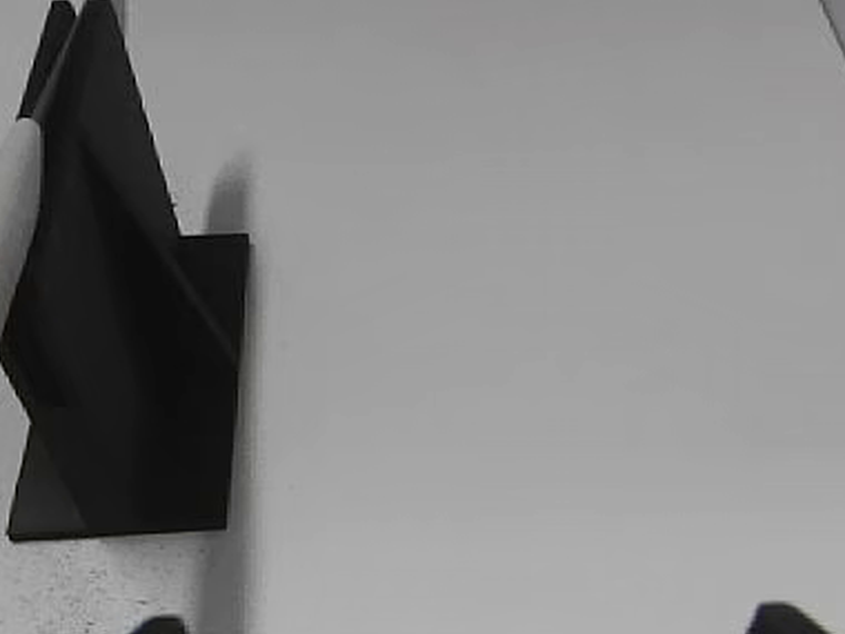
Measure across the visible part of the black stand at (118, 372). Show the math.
Real size ~ 16.5 cm
Opposite edges: (106, 535), (139, 96)
Size in pixels = sqrt((139 - 106)**2 + (535 - 96)**2) = 440 px
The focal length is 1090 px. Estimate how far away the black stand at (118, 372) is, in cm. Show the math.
Distance from the camera = focal length * real size / size in pixels = 1090 * 16.5 / 440 = 40.9 cm
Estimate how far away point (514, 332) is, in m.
0.456
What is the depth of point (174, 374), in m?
0.432
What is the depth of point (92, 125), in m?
0.352
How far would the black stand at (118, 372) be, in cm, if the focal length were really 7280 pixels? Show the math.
Distance from the camera = focal length * real size / size in pixels = 7280 * 16.5 / 440 = 273.0 cm
